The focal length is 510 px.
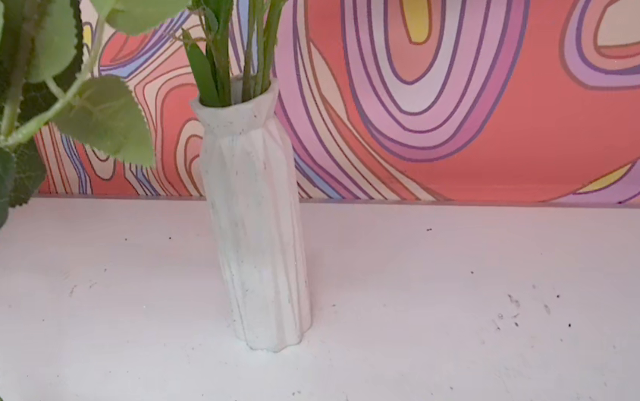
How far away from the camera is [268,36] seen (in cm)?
38.1

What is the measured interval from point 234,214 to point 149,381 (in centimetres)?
19.6

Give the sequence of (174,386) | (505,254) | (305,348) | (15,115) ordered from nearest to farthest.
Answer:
(15,115), (174,386), (305,348), (505,254)

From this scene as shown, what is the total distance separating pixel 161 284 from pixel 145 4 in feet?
1.642

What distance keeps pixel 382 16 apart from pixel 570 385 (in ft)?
1.334

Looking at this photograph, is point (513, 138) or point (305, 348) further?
point (513, 138)

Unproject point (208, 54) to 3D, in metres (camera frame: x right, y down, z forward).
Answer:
(-0.090, -0.107, 0.405)

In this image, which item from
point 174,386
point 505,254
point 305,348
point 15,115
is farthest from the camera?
point 505,254

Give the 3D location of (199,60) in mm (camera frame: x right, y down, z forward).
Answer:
(-99, -103, 406)

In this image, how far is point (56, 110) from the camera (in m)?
0.145

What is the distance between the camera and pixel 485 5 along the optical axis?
629 mm

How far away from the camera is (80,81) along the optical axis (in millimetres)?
148

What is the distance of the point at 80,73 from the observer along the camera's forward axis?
0.495ft

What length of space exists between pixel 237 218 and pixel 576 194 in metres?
0.447

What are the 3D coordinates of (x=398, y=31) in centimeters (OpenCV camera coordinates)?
(7.9, -17.9, 65.5)

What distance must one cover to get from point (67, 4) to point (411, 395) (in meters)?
0.416

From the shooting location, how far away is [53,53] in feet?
0.475

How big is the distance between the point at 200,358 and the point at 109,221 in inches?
12.93

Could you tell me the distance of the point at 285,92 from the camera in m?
0.709

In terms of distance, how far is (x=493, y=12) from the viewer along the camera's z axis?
2.073 ft

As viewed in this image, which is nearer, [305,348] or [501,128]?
[305,348]

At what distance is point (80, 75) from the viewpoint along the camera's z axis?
0.487 ft
